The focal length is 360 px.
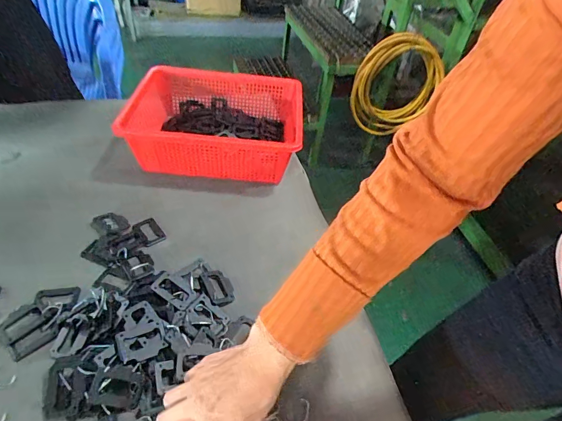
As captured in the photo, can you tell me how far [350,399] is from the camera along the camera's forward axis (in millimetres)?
413

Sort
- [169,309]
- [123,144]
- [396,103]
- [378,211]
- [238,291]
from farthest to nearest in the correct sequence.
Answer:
[396,103]
[123,144]
[238,291]
[169,309]
[378,211]

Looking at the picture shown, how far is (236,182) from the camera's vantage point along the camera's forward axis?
2.112 ft

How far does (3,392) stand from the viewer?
0.387 meters

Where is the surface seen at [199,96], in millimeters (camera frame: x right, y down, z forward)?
(-170, -238, 759)

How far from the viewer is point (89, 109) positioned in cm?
70.9

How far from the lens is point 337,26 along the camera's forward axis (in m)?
2.059

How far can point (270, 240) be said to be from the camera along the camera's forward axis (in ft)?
1.900

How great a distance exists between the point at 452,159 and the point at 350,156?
1506 mm

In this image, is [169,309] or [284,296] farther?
[169,309]

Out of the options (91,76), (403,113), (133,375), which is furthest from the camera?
(403,113)

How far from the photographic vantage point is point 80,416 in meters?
0.373

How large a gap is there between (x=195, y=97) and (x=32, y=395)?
22.67 inches

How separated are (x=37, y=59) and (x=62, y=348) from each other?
72.2cm

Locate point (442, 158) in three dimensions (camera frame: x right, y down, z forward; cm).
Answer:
(11.7, -3.8, 26.3)

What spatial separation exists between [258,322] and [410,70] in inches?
94.93

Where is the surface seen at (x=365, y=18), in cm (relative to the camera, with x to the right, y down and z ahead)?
(52.4, -118.6, 224.4)

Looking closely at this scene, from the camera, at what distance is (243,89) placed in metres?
0.755

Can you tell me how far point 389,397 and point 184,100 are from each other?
0.646 meters

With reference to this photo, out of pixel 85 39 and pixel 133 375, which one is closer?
pixel 133 375

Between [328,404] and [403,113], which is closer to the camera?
[328,404]

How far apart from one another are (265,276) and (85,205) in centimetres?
31.4

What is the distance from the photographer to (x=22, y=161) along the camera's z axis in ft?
2.117
